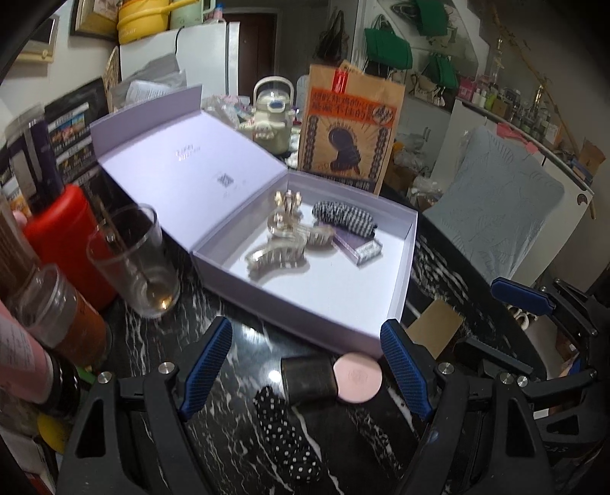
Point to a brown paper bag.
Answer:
[349, 130]

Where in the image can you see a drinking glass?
(134, 259)

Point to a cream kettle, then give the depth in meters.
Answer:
(273, 114), 0.456 meters

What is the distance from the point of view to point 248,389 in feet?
0.646

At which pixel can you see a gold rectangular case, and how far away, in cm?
(435, 328), 21.3 cm

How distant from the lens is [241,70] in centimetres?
267.7

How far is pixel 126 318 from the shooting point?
22.5 cm

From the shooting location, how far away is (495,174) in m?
0.601

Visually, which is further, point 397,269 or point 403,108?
point 403,108

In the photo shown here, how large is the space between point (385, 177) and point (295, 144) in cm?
152.3

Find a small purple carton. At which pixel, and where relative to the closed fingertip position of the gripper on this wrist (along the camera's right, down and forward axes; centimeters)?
[357,248], offset (7.2, -4.8, 18.3)

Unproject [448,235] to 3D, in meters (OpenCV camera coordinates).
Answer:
(0.548, -0.086, 0.763)

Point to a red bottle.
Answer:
[65,236]

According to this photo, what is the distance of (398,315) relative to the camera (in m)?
0.204

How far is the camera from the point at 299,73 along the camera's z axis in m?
2.342

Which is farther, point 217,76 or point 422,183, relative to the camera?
point 422,183

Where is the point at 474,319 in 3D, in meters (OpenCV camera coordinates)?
(0.246, 0.089, 0.264)

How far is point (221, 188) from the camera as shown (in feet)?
0.947

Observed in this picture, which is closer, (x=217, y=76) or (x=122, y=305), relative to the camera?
(x=122, y=305)

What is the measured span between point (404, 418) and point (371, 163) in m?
0.371

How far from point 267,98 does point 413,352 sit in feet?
1.827

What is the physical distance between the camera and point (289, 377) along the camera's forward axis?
0.176 m

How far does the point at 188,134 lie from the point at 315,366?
372 mm
